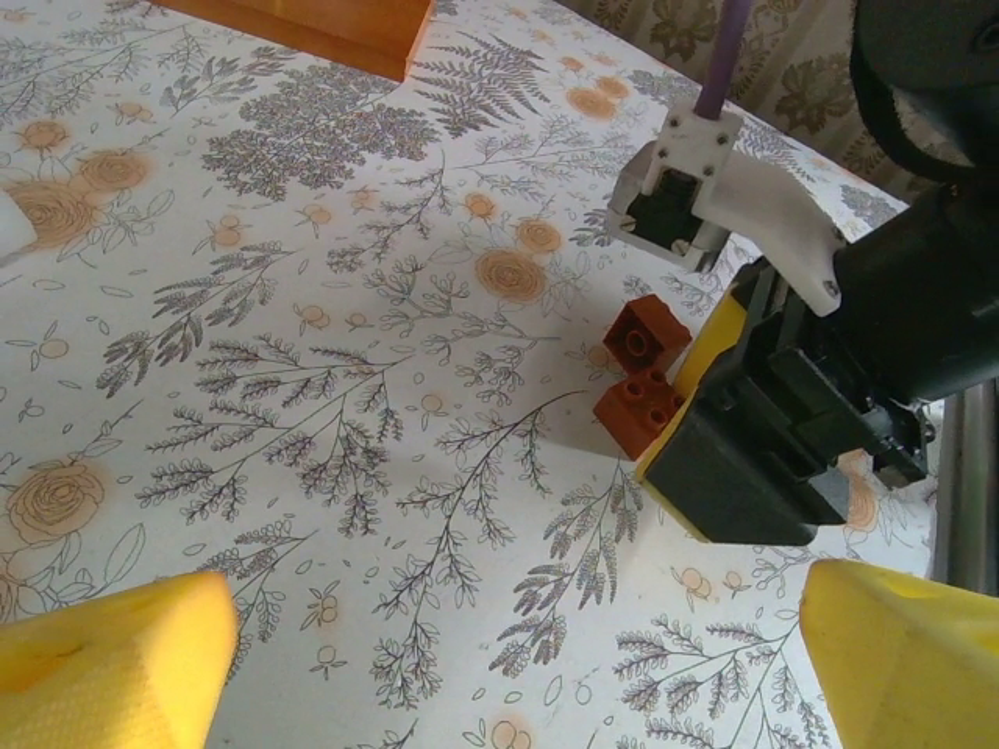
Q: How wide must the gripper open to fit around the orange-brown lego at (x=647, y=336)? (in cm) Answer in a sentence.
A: Measured across, the orange-brown lego at (x=647, y=336) comes to 3.6 centimetres.
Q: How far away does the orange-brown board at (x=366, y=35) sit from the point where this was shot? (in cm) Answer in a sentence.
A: In camera coordinates, the orange-brown board at (x=366, y=35) has a depth of 40.4 centimetres.
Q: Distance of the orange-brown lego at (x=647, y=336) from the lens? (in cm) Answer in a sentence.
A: In camera coordinates, the orange-brown lego at (x=647, y=336) has a depth of 29.6 centimetres.
